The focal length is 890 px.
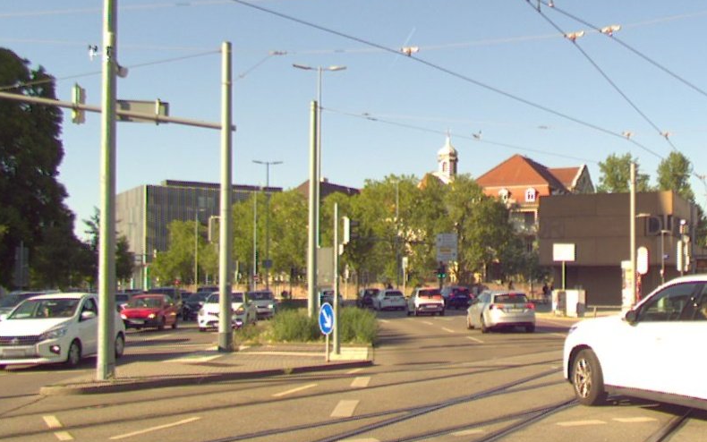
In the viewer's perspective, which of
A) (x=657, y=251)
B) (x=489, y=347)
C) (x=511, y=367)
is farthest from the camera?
(x=657, y=251)

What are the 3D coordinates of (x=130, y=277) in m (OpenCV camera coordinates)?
(-19.53, 5.00, 82.78)

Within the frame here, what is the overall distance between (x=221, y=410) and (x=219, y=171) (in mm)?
10566

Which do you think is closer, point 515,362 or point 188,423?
point 188,423

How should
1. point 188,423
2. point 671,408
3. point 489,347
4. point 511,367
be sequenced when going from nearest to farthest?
point 671,408 → point 188,423 → point 511,367 → point 489,347

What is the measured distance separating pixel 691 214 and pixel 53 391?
5164cm

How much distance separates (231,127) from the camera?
22.1 meters

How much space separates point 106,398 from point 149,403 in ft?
2.60

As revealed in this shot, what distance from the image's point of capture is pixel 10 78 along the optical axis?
197 feet

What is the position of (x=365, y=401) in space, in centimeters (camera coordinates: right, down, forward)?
(20, 254, 1290)

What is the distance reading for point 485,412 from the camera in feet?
36.8

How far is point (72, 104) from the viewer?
73.1 ft

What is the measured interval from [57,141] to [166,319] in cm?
3206

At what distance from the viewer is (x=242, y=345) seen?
82.4 feet

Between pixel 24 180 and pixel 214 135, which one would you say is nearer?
pixel 214 135

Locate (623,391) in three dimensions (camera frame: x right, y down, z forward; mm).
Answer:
(3183, 1950, 10130)

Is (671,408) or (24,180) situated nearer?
(671,408)

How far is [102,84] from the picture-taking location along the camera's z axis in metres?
14.6

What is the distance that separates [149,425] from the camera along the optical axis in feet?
35.9

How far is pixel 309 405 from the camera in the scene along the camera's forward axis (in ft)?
41.0

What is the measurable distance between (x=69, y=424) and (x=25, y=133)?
51795 mm

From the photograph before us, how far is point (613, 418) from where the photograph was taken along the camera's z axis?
1034 centimetres

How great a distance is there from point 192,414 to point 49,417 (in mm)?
1746
